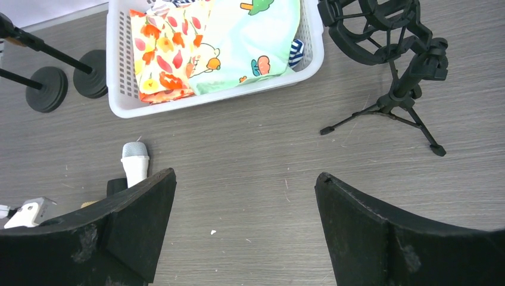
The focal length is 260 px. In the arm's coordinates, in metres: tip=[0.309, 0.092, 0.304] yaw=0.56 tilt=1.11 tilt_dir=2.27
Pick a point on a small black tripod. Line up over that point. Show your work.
Small black tripod: at (426, 68)
Where the gripper would land: (295, 194)
Offset right in the image ≈ 0.138 m
Offset up in the image ≈ 0.099 m
Image right, in the arm's axes = (cos(yaw), sin(yaw)) = (cos(0.56), sin(0.56)) = (0.847, 0.531)
Image up, in the arm's axes = (-sin(yaw), cos(yaw)) = (-0.531, 0.847)
Move = offset right × image right + offset up × image up = 0.138 × (0.847, 0.531) + 0.099 × (-0.531, 0.847) = (0.064, 0.157) m
Goal = tip + move = (0.309, 0.092) + (0.064, 0.157) = (0.373, 0.249) m
Distance to move = √(0.064² + 0.157²) = 0.170 m
Lined up to begin with (within 0.02 m)? 0.170 ≥ 0.02, so no
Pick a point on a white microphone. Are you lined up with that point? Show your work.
White microphone: at (136, 158)
Where the gripper would land: (295, 194)
Offset right in the image ≈ -0.277 m
Offset up in the image ≈ 0.066 m
Image right, in the arm's axes = (cos(yaw), sin(yaw)) = (cos(0.56), sin(0.56)) = (0.847, 0.531)
Image up, in the arm's axes = (-sin(yaw), cos(yaw)) = (-0.531, 0.847)
Move = offset right × image right + offset up × image up = -0.277 × (0.847, 0.531) + 0.066 × (-0.531, 0.847) = (-0.270, -0.091) m
Goal = tip + move = (0.309, 0.092) + (-0.270, -0.091) = (0.039, 0.001) m
Distance to move = √((-0.270)² + (-0.091)²) = 0.285 m
Lined up (within 0.02 m)? 0.285 ≥ 0.02, so no
